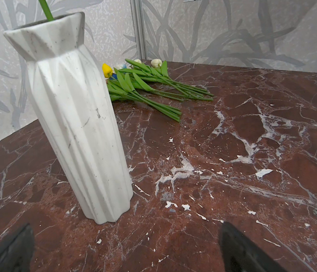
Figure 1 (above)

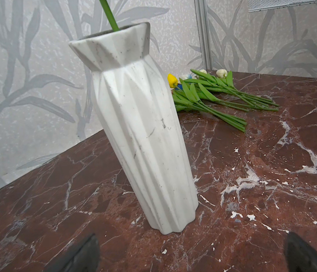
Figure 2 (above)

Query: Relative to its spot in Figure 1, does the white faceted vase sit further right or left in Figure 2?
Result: right
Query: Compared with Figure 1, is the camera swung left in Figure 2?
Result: yes
